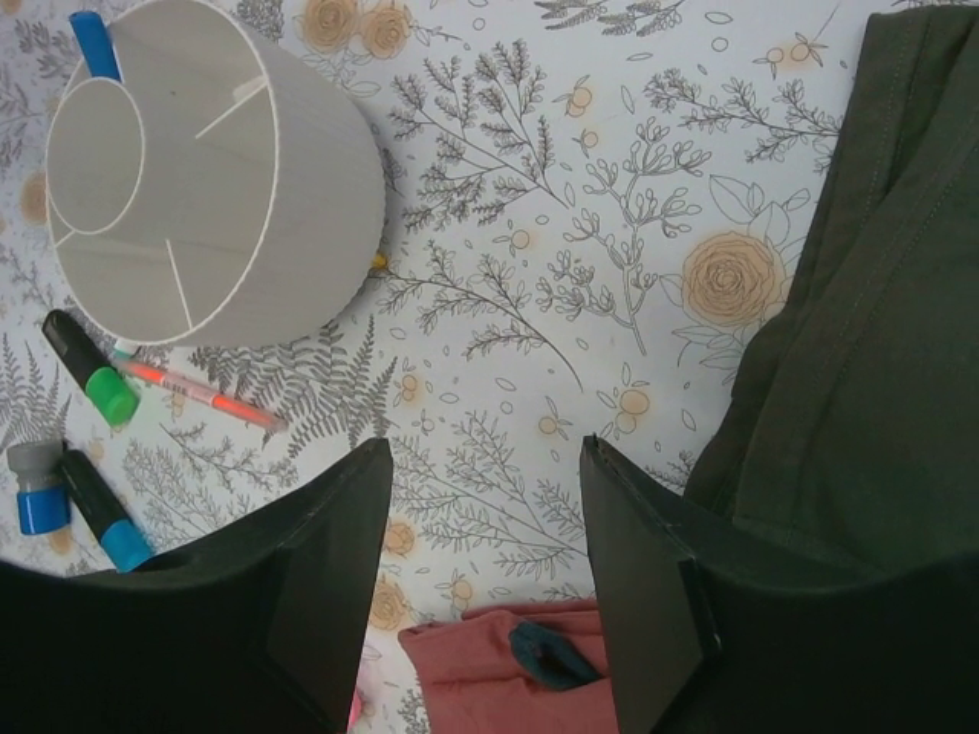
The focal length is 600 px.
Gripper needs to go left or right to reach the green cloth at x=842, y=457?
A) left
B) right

B

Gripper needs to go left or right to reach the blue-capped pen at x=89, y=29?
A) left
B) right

A

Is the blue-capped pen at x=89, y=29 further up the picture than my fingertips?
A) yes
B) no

A

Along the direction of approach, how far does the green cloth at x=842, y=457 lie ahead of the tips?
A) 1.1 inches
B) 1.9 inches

A

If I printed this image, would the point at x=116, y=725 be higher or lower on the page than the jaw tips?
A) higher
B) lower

B

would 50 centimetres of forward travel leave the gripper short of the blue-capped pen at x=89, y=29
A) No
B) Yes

A

